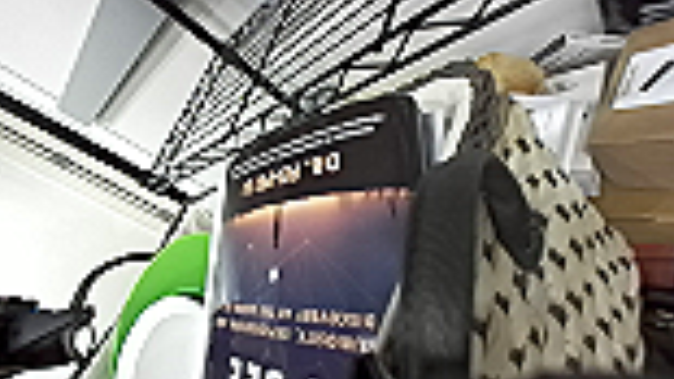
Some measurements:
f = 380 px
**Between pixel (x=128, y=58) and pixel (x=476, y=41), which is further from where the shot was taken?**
pixel (x=128, y=58)

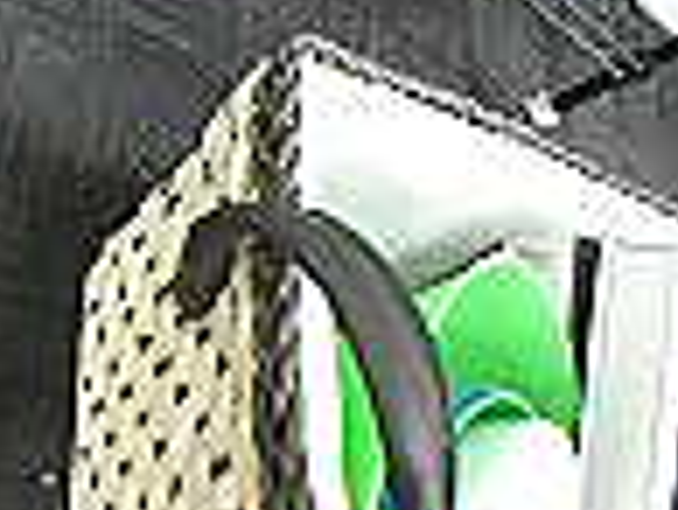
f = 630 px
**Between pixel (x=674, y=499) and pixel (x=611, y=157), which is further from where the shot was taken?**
pixel (x=611, y=157)

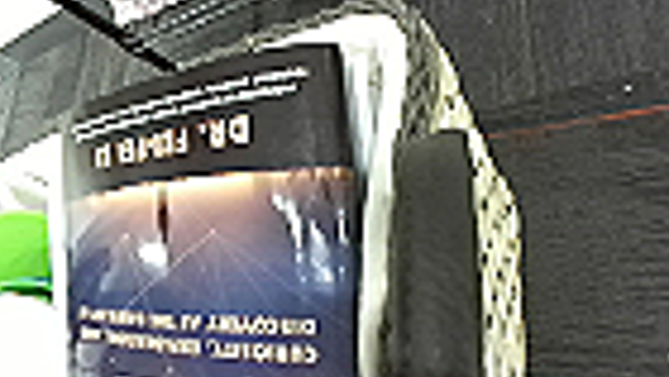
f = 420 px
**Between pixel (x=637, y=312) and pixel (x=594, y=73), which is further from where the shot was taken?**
pixel (x=594, y=73)

